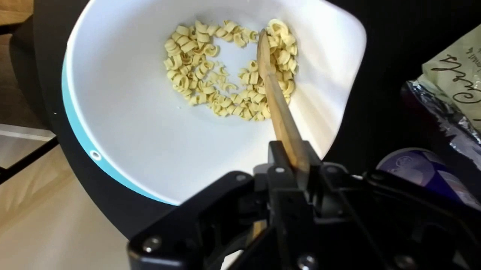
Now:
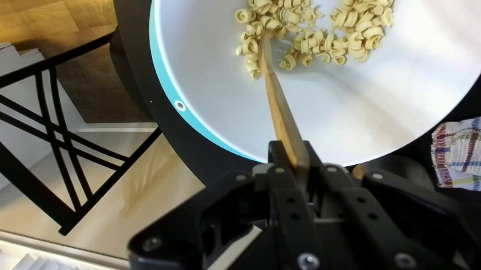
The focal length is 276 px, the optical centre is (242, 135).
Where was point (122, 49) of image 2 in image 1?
[27, 45]
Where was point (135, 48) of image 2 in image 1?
[48, 54]
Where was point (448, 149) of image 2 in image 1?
hidden
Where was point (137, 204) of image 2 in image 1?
[4, 226]
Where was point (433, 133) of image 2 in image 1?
hidden
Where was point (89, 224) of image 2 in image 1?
out of view
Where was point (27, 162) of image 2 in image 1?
out of view
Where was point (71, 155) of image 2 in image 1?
out of view
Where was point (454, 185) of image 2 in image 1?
hidden
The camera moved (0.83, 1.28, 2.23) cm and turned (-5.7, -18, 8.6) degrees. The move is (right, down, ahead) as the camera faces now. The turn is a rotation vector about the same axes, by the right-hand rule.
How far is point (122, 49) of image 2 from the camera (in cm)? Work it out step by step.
Match in image 1: (27, 45)
Lens distortion: small
Corrected for the turn = (27, 45) rotated by (5.7, 18, -8.6) degrees = (127, 55)
Disparity in y = 55 - 49 = 6 px, too small to triangulate
Depth by eye ≈ 88.5 cm
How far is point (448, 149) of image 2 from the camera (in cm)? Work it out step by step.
Match in image 1: hidden, so can't triangulate
Depth by eye ≈ 42.6 cm
